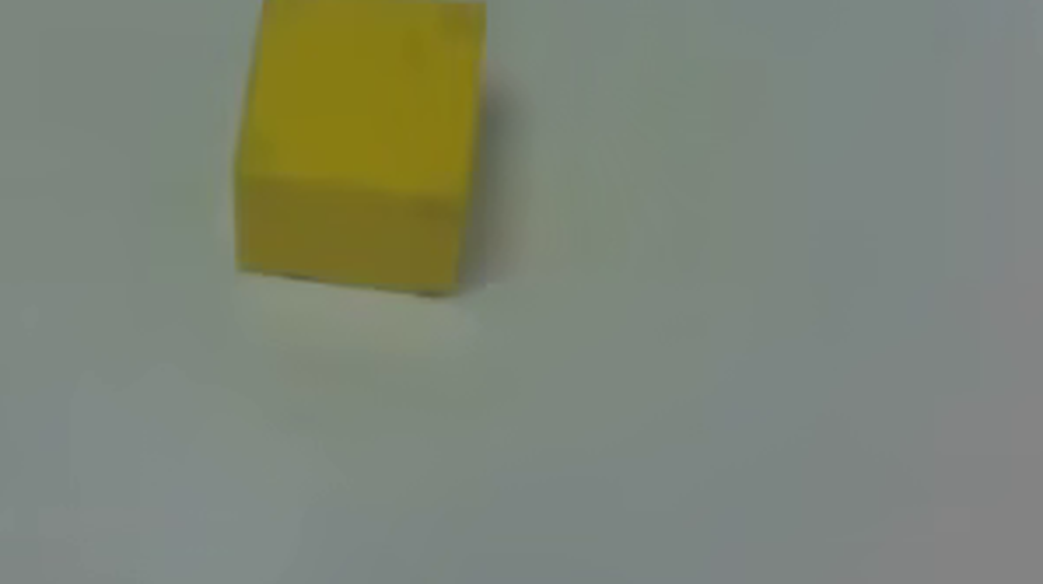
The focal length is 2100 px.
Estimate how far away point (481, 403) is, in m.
0.371
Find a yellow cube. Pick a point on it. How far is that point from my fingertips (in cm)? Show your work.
Where the fingertips would meet: pixel (337, 557), depth ≈ 12.0 cm
Yellow cube: pixel (358, 134), depth ≈ 36.1 cm
Ahead = object depth - fingertip depth = 36.1 - 12.0 = 24.1 cm
Right of the fingertips ≈ 1.3 cm
Down from the fingertips ≈ -1.0 cm
Total distance = √(ahead² + right² + down²) = √(24.1² + 1.3² + (-1.0)²) = 24.2 cm
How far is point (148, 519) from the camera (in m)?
0.360
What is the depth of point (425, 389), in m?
0.373
